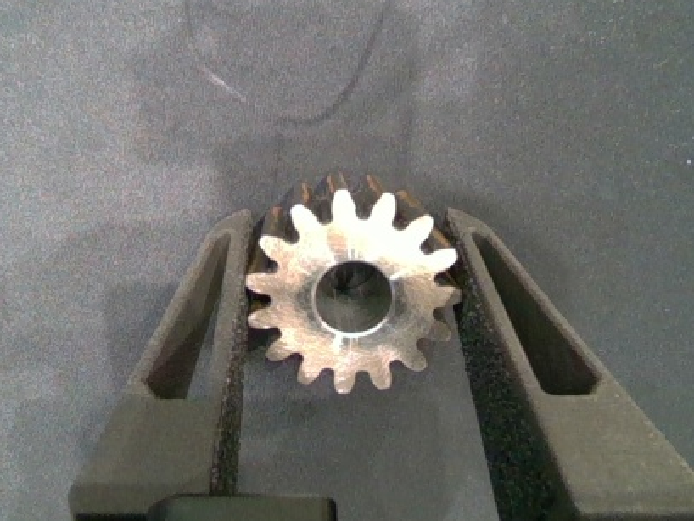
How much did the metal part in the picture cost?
I can't tell its cost from the photo.
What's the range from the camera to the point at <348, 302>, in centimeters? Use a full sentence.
From the viewpoint of this photo, the point at <348, 302> is 10.6cm away.
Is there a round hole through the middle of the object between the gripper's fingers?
Yes, it has a round hole in its centre.
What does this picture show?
A shiny metal gear with a hole in its centre sits between two dark gripper fingers, above a plain grey surface with a few faint marks.
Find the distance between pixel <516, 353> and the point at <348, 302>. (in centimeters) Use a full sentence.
Pixel <516, 353> and the point at <348, 302> are 3.4cm apart.
